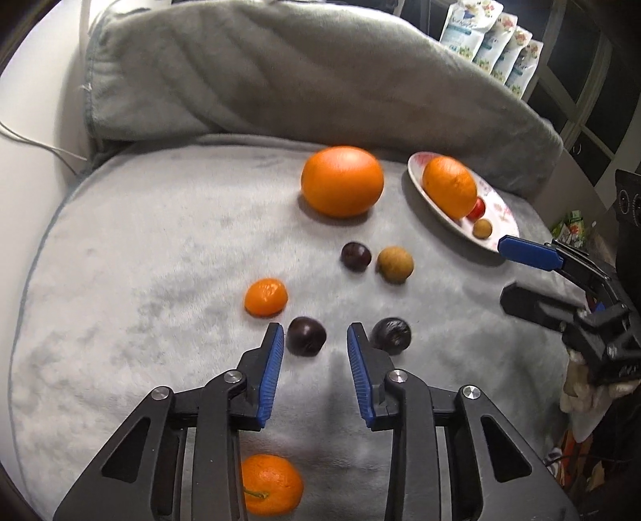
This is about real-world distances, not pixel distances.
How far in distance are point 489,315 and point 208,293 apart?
0.245 meters

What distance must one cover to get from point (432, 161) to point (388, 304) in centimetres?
16.7

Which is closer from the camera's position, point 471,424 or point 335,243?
point 471,424

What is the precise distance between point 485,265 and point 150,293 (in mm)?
324

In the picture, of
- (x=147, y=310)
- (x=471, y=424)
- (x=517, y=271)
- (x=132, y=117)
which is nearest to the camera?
(x=471, y=424)

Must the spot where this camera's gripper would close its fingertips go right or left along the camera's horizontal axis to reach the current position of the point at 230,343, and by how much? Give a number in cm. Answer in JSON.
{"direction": "left", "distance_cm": 5.3}

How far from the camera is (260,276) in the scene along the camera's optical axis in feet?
0.569

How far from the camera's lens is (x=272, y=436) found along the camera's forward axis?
11.3 centimetres

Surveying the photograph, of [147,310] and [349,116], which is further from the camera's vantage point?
[349,116]

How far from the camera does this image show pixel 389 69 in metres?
0.200

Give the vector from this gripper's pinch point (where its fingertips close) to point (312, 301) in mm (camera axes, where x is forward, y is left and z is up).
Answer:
(40, 2, 10)

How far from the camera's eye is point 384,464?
110mm

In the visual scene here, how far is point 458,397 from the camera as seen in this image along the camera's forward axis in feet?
0.207

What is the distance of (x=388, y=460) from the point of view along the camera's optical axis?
11.1cm

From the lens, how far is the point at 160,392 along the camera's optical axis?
0.064 m

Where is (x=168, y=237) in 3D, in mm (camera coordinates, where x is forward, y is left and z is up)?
(174, 120, 24)

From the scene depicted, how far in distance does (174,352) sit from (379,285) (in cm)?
15.6

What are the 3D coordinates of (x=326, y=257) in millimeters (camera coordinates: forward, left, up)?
(196, -9, 7)

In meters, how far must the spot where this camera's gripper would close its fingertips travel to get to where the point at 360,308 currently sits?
0.055

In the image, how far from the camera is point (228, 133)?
26.2 cm

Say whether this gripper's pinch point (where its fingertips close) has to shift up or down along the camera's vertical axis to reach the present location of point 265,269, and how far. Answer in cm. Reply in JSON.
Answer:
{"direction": "up", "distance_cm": 3.3}

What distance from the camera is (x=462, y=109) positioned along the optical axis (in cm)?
24.2

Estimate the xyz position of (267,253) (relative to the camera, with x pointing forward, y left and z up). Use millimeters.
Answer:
(186, 37, 10)

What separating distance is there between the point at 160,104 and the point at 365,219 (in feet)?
0.889

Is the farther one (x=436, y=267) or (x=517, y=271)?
(x=517, y=271)

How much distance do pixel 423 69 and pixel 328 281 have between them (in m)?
0.266

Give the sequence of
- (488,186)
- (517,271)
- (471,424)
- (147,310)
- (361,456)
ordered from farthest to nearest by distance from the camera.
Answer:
(488,186) → (517,271) → (147,310) → (361,456) → (471,424)
